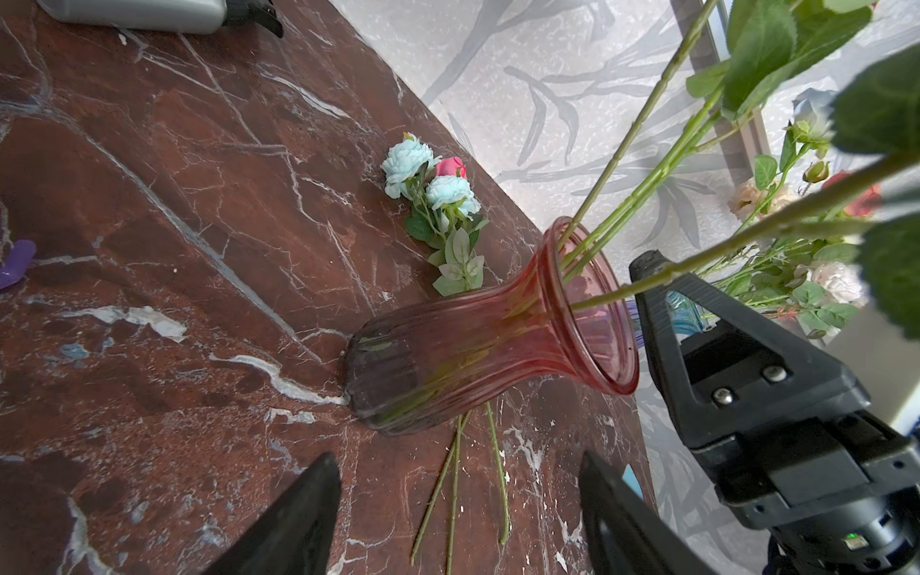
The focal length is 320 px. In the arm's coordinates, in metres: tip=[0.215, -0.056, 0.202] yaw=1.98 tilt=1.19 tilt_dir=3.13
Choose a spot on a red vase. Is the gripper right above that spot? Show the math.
Red vase: at (488, 343)
Spot straight below the gripper: (239, 488)
Offset right in the picture ≈ 0.070 m
Offset up in the picture ≈ 0.069 m
Picture right, in the arm's axes = (cos(yaw), sin(yaw)) = (cos(1.98), sin(1.98)) = (-0.398, 0.917)
Picture up, in the arm's axes = (-sin(yaw), cos(yaw)) = (-0.917, -0.398)
Move = offset right × picture right + offset up × picture up = 0.070 × (-0.398, 0.917) + 0.069 × (-0.917, -0.398) = (-0.091, 0.037) m
Target = tip + move = (0.215, -0.056) + (-0.091, 0.037) = (0.124, -0.019) m
Distance to move = √((-0.091)² + 0.037²) = 0.098 m
Lined up (within 0.02 m)? 0.098 ≥ 0.02, so no
